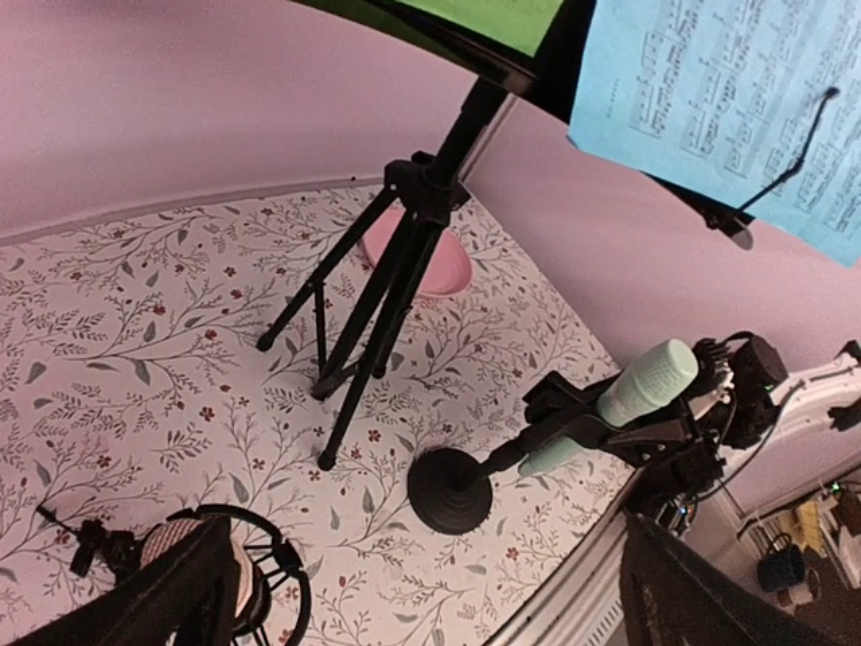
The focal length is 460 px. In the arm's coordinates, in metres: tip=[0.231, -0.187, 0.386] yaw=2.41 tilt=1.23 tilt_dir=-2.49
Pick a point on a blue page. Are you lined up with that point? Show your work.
Blue page: at (701, 93)
Where the gripper would land if lowered straight down: (243, 616)
Offset right in the picture: about 0.117 m
Offset up in the picture: about 0.202 m
Picture right, in the arm's axes = (cos(yaw), sin(yaw)) = (cos(2.41), sin(2.41)) = (-0.744, 0.668)
Picture up, in the arm's axes = (-sin(yaw), cos(yaw)) = (-0.668, -0.744)
Move = offset right * picture right + offset up * picture up = 0.117 * (-0.744, 0.668) + 0.202 * (-0.668, -0.744) = (-0.222, -0.072) m
Target = tip + move = (0.231, -0.187) + (-0.222, -0.072) = (0.009, -0.259) m
Distance to move = sqrt((-0.222)^2 + (-0.072)^2) = 0.233 m
Lined up (within 0.02 m)? 0.233 >= 0.02, so no
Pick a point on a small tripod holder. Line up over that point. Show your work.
Small tripod holder: at (425, 185)
Where the gripper would land if lowered straight down: (243, 616)
Offset right in the picture: about 0.027 m
Offset up in the picture: about 0.253 m
Picture right, in the arm's axes = (cos(yaw), sin(yaw)) = (cos(2.41), sin(2.41)) = (-0.744, 0.668)
Picture up, in the arm's axes = (-sin(yaw), cos(yaw)) = (-0.668, -0.744)
Move = offset right * picture right + offset up * picture up = 0.027 * (-0.744, 0.668) + 0.253 * (-0.668, -0.744) = (-0.189, -0.170) m
Target = tip + move = (0.231, -0.187) + (-0.189, -0.170) = (0.042, -0.357) m
Distance to move = sqrt((-0.189)^2 + (-0.170)^2) = 0.254 m
Lined up before moving (within 0.02 m)? 0.254 >= 0.02, so no
